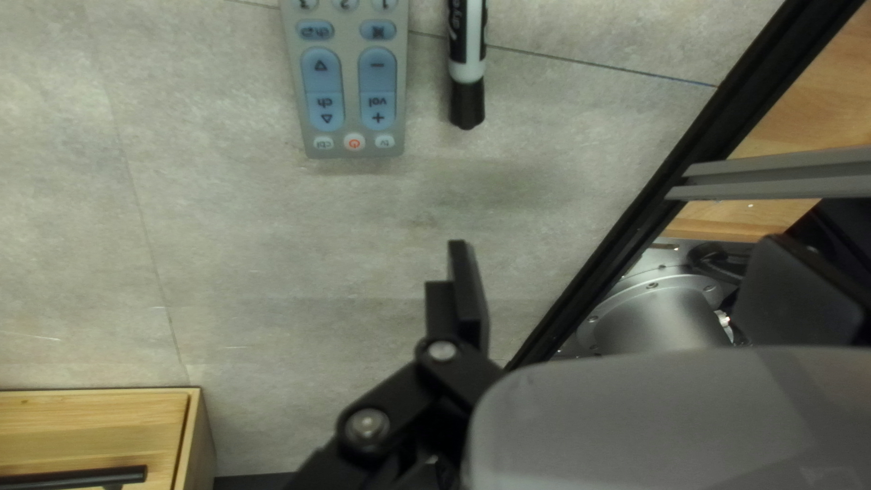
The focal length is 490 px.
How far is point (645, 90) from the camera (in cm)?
25.0
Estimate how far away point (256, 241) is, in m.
0.301
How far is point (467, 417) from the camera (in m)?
0.095
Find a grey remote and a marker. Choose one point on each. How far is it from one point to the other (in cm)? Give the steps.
Grey remote: pixel (351, 91), depth: about 20.6 cm
Marker: pixel (467, 54), depth: about 20.4 cm
Offset across the image: about 5.1 cm
Depth offset = 20.6 - 20.4 = 0.2 cm
Total distance = sqrt(offset across the image^2 + depth offset^2) = sqrt(5.1^2 + 0.2^2) = 5.1 cm
